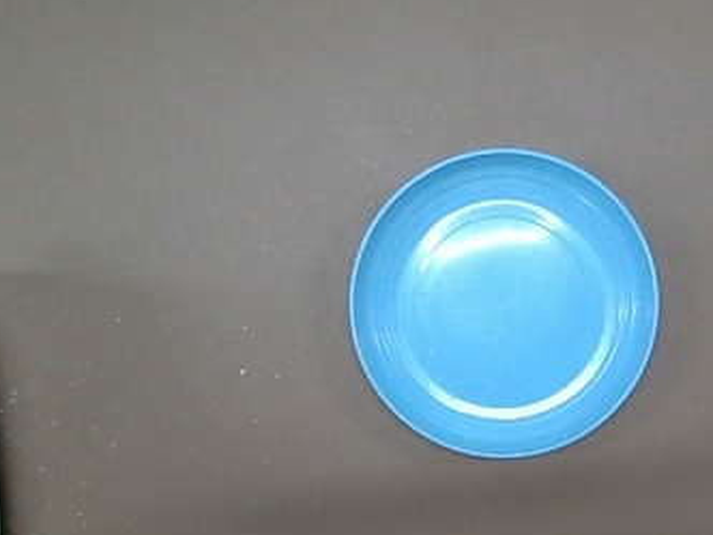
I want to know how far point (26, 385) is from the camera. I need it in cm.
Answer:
58.7
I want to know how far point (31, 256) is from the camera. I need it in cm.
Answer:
59.0
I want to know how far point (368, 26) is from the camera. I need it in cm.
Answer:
56.8
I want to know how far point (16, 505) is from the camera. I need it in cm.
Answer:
58.5
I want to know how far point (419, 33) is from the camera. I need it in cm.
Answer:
56.4
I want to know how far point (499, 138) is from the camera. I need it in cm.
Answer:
55.5
